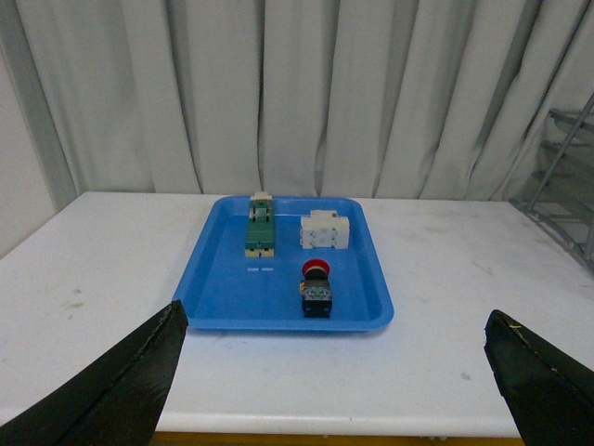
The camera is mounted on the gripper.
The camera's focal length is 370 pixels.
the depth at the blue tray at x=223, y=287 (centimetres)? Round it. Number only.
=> 51
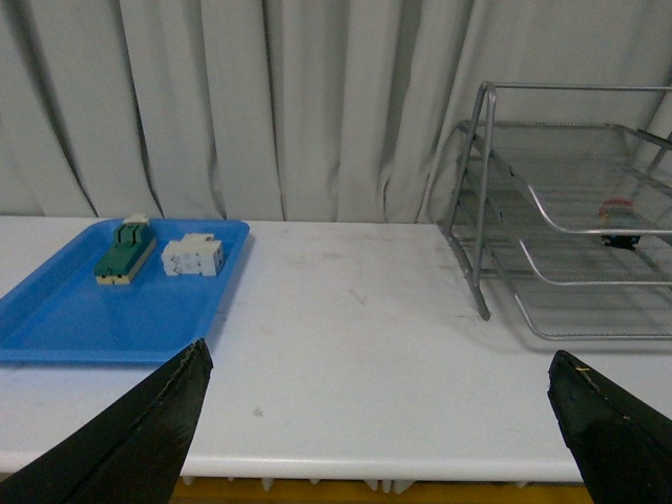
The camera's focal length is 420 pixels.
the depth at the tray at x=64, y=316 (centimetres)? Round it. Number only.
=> 53
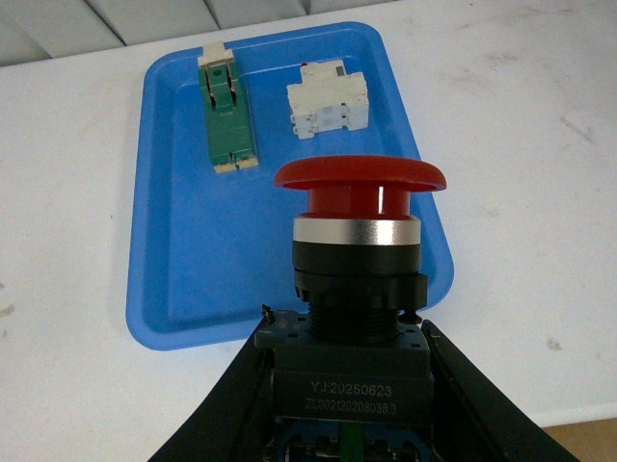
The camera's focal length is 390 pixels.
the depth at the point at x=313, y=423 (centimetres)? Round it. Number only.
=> 8
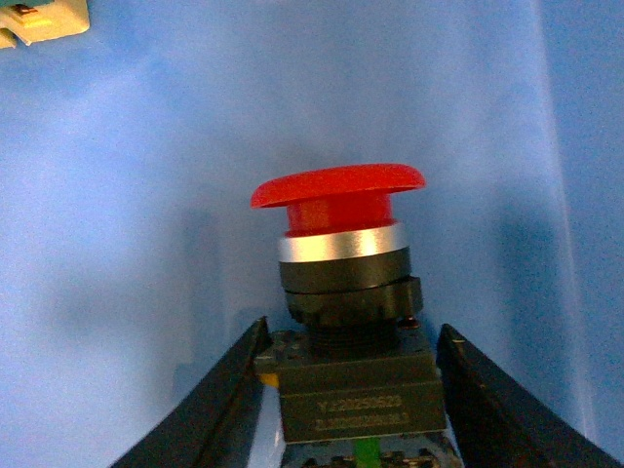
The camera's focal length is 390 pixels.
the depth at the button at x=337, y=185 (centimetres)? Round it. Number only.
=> 8
